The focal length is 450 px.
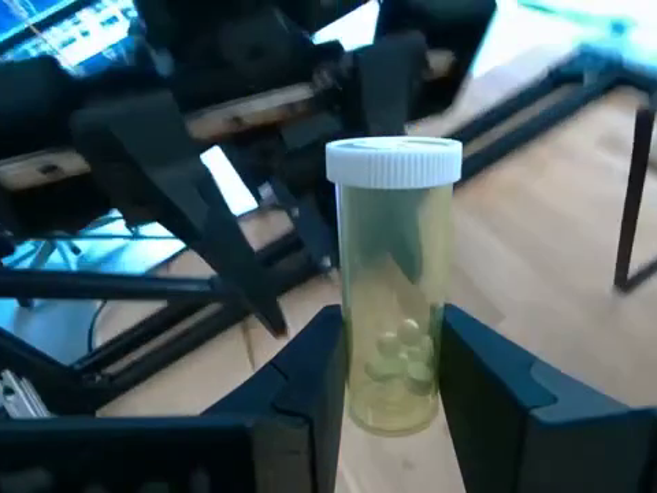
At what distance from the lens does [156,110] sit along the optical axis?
13.2cm

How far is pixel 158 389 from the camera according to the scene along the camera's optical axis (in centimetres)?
49.1

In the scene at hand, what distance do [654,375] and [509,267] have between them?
147 millimetres

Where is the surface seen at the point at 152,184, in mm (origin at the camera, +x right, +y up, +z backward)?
(-52, 19, -135)

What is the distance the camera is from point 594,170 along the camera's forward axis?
0.456m

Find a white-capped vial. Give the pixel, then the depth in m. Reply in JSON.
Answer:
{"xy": [393, 280], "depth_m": 0.089}

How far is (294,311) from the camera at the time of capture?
489 mm

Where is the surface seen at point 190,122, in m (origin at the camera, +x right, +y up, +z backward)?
(-0.043, 0.039, -0.141)

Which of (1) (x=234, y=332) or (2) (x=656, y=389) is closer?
(2) (x=656, y=389)

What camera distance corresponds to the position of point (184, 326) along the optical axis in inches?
20.47

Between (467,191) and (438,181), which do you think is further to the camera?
(467,191)

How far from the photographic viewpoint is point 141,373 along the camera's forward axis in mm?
504

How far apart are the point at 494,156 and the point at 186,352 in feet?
1.388

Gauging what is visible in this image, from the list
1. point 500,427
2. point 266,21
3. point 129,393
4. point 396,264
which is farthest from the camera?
point 129,393

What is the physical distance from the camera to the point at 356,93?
15.1 centimetres

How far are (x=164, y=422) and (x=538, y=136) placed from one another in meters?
0.574

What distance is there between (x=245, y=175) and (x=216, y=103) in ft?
0.092

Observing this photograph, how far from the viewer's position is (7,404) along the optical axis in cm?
43.1
